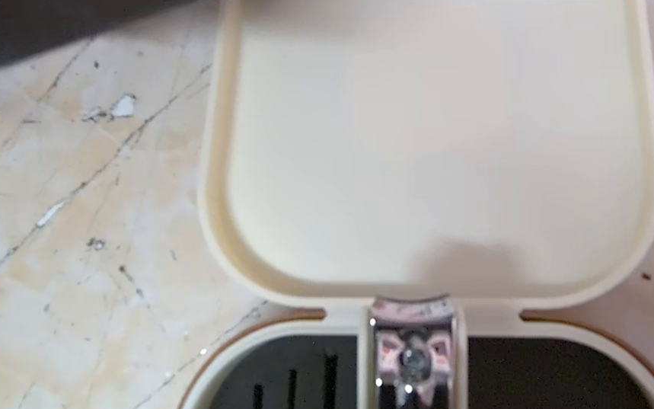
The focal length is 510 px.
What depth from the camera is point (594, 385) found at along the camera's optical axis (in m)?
0.111

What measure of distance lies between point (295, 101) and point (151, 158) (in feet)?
0.138

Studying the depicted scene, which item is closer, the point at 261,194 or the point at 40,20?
the point at 40,20

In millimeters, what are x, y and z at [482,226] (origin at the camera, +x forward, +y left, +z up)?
(127, -41, -5)

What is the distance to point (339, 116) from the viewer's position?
5.51 inches

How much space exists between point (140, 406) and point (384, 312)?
7.6 centimetres

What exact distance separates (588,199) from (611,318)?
0.092 ft

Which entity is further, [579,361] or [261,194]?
[261,194]

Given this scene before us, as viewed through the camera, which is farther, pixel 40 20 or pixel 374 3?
pixel 374 3

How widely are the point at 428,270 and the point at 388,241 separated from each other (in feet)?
0.040

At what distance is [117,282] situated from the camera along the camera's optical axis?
0.145 m

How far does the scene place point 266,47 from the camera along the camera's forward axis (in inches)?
5.83

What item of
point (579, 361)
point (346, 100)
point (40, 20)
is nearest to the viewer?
point (40, 20)

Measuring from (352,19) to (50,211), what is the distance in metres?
0.097

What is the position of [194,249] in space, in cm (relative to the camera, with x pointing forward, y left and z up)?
(14.2, 3.3, -1.1)

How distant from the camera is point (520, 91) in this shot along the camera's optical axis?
130 millimetres

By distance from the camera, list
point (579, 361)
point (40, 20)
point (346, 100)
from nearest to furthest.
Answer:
point (40, 20) → point (579, 361) → point (346, 100)

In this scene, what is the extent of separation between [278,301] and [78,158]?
0.071 m

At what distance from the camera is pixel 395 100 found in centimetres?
13.7

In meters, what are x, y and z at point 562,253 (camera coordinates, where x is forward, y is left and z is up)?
(0.122, -0.060, -0.011)

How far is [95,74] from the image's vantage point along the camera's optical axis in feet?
0.522

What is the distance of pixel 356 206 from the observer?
0.442 feet

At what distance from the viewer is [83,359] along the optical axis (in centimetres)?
14.4
